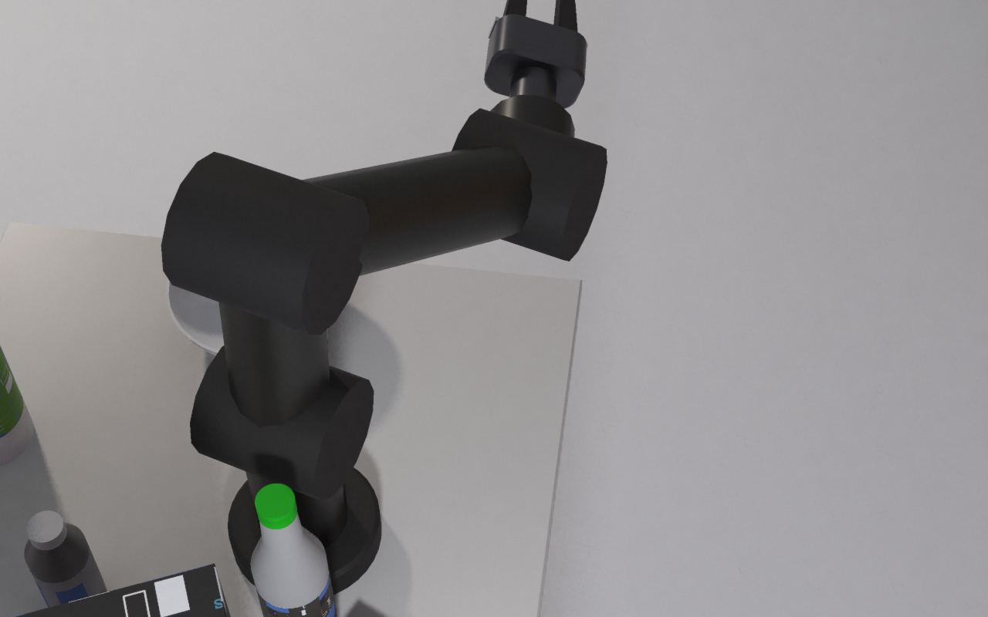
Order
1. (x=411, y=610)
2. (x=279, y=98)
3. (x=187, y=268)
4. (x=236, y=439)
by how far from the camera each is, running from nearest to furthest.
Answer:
(x=187, y=268) < (x=236, y=439) < (x=411, y=610) < (x=279, y=98)

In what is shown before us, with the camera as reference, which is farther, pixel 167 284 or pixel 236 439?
pixel 167 284

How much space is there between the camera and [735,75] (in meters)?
2.72

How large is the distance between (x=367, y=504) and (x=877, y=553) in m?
1.00

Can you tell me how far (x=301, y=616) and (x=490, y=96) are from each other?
61.94 inches

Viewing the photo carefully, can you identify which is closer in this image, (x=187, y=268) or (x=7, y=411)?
(x=187, y=268)

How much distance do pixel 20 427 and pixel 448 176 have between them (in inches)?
20.18

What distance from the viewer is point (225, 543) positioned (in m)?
1.41

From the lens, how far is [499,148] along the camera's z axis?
1284 mm

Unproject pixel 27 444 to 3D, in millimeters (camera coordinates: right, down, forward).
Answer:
(-439, 128, 1471)

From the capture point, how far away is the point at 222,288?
3.571 feet

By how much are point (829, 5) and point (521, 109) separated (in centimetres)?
165.3

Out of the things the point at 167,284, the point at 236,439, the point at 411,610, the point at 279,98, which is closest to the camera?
the point at 236,439

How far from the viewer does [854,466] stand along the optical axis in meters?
2.23

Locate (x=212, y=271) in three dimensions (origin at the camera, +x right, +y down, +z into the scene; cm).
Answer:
(-19.5, -2.6, 108.2)

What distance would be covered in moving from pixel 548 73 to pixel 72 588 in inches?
23.93

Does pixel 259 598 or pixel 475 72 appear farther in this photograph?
pixel 475 72

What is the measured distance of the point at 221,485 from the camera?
4.740 feet

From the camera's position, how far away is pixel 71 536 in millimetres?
1298

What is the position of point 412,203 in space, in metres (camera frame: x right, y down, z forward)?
(-0.061, -0.079, 1.176)

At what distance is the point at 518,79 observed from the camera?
139.5cm

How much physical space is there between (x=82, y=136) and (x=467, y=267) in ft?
2.35

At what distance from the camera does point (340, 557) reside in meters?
1.36
